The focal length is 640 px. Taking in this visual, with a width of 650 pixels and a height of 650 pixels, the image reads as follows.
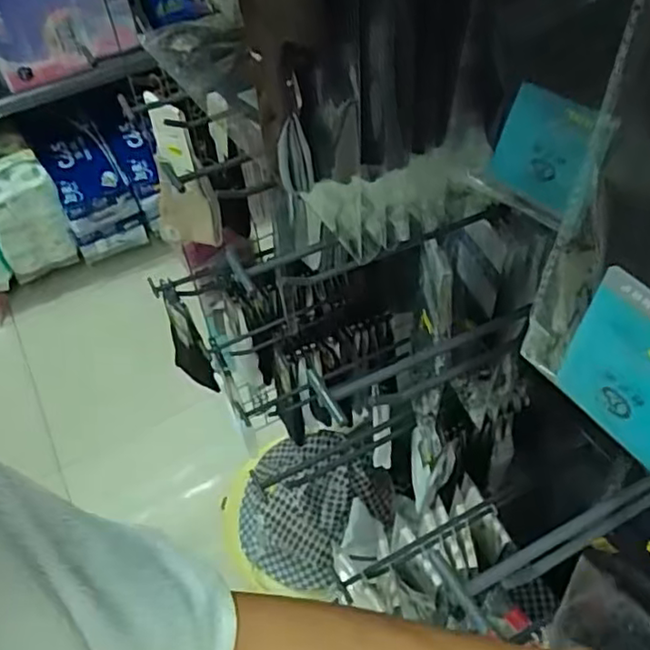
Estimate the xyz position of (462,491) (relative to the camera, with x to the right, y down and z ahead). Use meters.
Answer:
(0.165, 0.199, 0.763)

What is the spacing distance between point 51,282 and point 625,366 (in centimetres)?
212.4

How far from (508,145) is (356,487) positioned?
3.603 ft

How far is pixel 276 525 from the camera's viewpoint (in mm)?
1281

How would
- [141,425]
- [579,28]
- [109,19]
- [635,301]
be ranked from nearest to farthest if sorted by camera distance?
[635,301]
[579,28]
[109,19]
[141,425]

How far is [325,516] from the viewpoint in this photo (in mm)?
1281

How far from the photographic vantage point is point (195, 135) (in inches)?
26.13

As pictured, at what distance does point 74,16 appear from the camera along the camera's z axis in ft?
5.240

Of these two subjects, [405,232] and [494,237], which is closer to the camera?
[405,232]

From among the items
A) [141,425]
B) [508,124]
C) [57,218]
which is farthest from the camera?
[141,425]

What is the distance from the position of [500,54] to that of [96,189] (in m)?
1.823

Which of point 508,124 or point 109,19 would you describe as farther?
point 109,19

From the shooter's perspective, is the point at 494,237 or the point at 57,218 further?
the point at 57,218

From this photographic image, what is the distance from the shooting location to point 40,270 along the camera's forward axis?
2038mm

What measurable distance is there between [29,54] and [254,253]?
44.65 inches

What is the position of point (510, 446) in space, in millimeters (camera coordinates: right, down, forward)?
(263, 172, 901)

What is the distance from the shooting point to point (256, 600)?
39.3cm

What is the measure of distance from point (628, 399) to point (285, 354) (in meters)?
0.685

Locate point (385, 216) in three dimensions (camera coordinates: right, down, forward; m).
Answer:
(0.043, -0.077, 0.454)

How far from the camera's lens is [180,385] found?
2139 mm

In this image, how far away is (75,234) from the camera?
78.08 inches

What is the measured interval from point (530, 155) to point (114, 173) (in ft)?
6.014

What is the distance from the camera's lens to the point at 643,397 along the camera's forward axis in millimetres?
236
